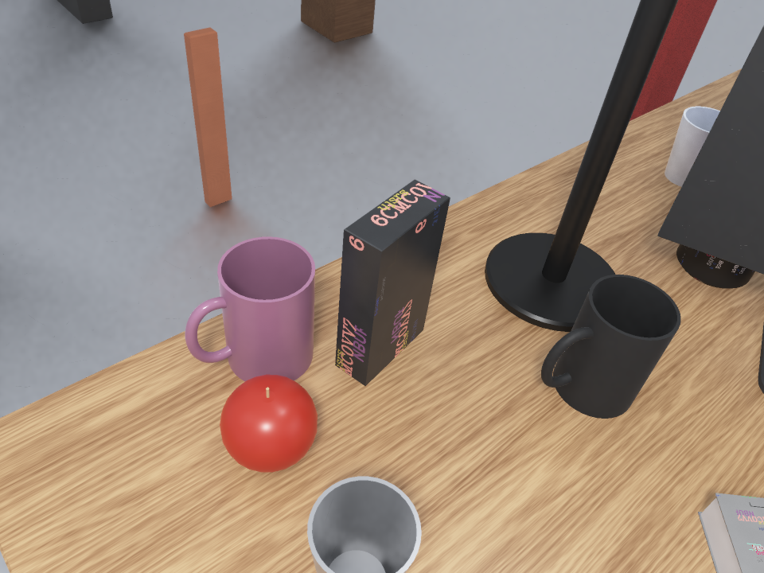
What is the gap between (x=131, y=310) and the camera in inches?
68.37

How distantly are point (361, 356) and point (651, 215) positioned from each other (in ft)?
1.585

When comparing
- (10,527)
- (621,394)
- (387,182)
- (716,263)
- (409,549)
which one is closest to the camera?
(409,549)

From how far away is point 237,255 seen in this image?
563 millimetres

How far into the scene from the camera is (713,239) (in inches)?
25.28

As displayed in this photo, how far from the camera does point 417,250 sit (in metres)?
0.538

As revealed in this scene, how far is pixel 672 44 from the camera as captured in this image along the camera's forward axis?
2.269 meters

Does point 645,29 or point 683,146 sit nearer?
point 645,29

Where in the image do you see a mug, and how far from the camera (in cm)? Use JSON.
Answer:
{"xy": [609, 352], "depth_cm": 54.2}

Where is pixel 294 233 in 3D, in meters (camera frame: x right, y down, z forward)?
(-0.279, -0.168, 2.028)

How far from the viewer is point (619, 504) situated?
537 millimetres

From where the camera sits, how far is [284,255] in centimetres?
57.9

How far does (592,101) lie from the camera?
2.865 metres

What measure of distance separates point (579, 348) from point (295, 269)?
26.5 centimetres

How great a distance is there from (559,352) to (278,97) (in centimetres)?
232.2

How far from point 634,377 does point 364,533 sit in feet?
0.880

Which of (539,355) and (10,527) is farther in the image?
(539,355)

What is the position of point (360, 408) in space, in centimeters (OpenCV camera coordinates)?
(-2.0, 11.1, 58.2)
